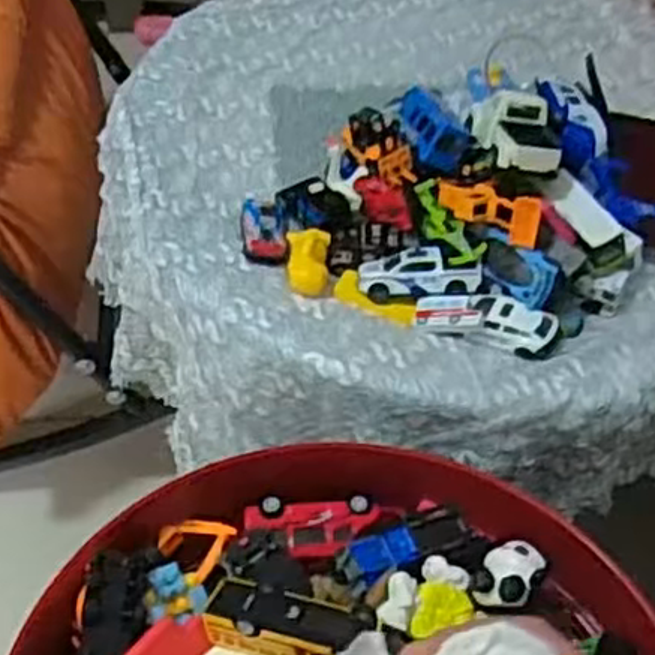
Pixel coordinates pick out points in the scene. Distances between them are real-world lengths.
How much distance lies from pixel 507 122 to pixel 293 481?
30.4cm

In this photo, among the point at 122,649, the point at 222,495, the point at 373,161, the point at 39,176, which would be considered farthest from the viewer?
the point at 39,176

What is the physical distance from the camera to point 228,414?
26.76 inches

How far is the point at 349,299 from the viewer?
0.668 meters

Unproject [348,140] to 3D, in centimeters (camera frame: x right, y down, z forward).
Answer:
(1.5, -13.5, 72.3)

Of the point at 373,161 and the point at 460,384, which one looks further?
the point at 373,161

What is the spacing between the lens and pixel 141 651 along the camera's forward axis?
44.5 cm

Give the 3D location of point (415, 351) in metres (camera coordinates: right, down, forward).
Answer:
(0.058, 0.016, 0.634)

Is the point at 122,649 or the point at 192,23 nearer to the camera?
the point at 122,649

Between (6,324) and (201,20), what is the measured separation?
0.357m

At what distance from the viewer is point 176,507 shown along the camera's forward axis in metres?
0.516

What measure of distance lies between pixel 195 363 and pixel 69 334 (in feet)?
1.396

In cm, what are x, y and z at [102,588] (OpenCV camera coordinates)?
(-10.9, 12.7, 45.5)

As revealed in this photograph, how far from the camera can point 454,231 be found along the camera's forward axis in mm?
678

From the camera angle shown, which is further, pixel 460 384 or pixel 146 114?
pixel 146 114

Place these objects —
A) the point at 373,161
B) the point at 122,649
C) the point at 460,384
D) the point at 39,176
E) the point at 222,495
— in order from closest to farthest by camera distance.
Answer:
1. the point at 122,649
2. the point at 222,495
3. the point at 460,384
4. the point at 373,161
5. the point at 39,176

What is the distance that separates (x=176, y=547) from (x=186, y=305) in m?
0.201

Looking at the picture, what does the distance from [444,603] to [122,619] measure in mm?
158

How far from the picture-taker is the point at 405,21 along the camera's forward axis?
94.8 cm

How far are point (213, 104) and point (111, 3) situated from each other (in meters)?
1.183

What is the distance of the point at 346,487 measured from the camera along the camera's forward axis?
21.57 inches

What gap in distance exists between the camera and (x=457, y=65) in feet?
3.001

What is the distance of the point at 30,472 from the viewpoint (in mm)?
1259
